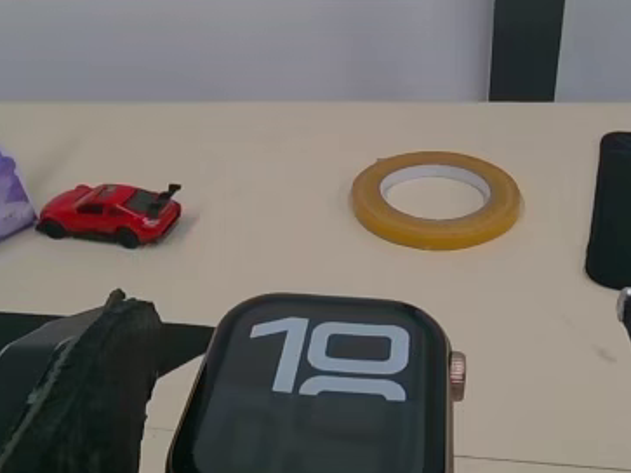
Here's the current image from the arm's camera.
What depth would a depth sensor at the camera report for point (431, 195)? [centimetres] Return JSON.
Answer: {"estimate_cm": 48.7}
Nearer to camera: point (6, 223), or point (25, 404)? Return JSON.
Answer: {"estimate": "point (25, 404)"}
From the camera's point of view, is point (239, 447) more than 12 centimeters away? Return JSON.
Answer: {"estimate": false}
